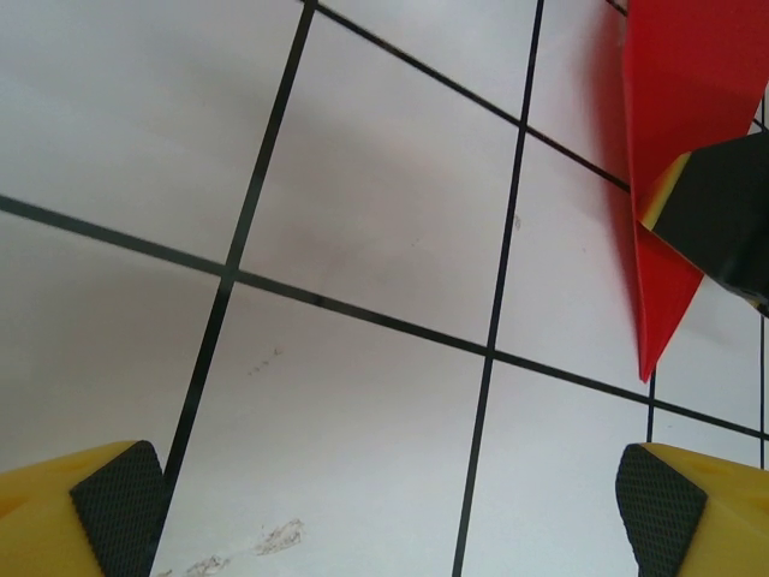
fingertips to the red paper at pixel (695, 53) under 19 cm? (Y/N)
N
